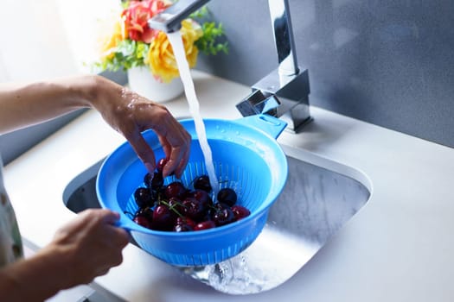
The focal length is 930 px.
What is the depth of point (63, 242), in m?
0.93
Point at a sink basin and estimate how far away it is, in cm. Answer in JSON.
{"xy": [284, 229], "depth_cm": 126.1}
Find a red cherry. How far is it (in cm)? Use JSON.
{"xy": [195, 208], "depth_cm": 108.2}
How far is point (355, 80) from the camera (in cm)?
120.3
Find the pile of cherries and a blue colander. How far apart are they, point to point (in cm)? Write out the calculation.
Pile of cherries: at (184, 204), depth ≈ 108.3 cm
Blue colander: at (233, 170), depth ≈ 116.2 cm
Offset in the image plane ≈ 6.9 cm
Depth offset = 116.2 − 108.3 = 7.9 cm
Total distance = √(offset in the image plane² + depth offset²) = √(6.9² + 7.9²) = 10.5 cm
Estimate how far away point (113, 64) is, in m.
1.30
